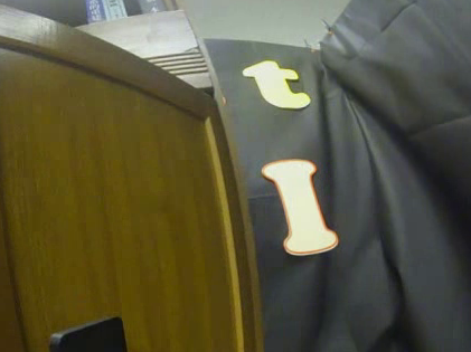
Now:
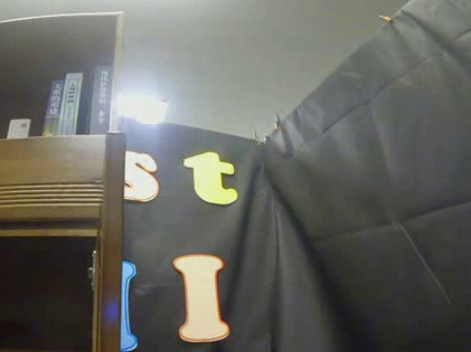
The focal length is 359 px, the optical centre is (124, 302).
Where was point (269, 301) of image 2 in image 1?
[371, 204]
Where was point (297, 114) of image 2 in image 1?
[346, 18]
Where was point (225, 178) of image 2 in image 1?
[291, 83]
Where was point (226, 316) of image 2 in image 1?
[331, 224]
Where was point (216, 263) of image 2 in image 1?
[308, 167]
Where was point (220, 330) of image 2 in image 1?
[328, 239]
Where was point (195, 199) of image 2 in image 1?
[266, 106]
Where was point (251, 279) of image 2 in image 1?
[347, 183]
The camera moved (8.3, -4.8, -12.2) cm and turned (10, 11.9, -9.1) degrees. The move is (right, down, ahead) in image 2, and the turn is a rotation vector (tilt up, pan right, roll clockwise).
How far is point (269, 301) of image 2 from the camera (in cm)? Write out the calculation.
Same point in image 1: (371, 204)
Lens distortion: too large to triangulate
Depth by eye ≈ 121.0 cm
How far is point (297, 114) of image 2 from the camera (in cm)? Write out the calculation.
Same point in image 1: (346, 18)
Lens distortion: too large to triangulate
Depth by eye ≈ 103.5 cm
